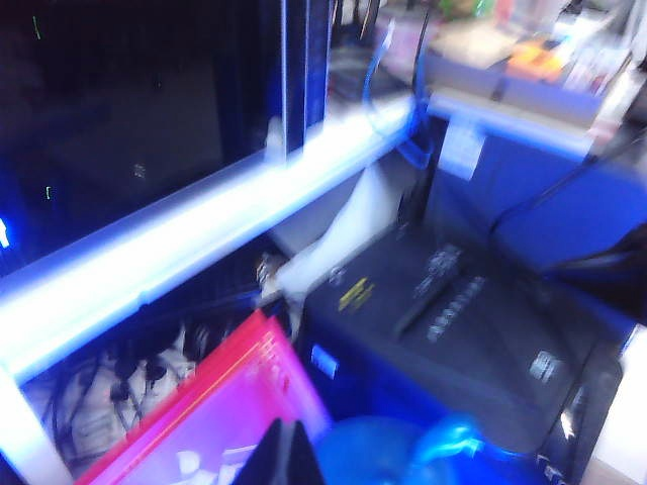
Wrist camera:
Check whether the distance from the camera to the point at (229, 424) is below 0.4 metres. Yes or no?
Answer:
No.
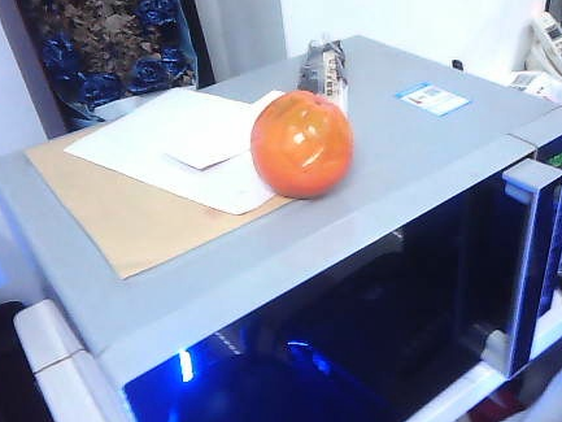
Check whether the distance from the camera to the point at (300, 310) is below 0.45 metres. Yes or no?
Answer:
No.
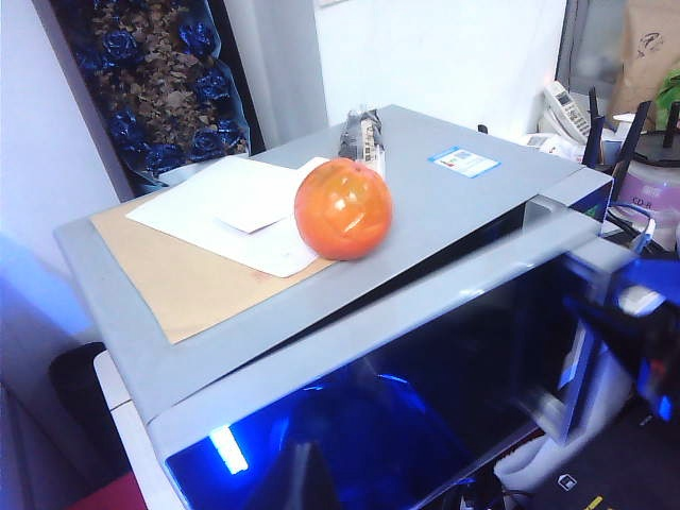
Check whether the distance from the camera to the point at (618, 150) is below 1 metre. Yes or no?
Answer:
Yes.
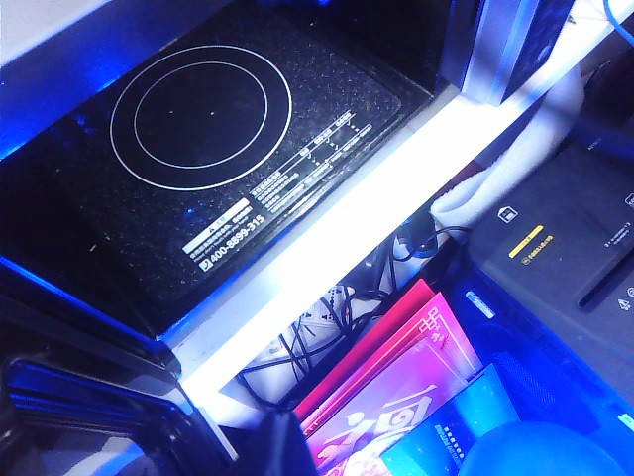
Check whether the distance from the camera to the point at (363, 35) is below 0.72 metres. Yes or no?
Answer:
Yes.
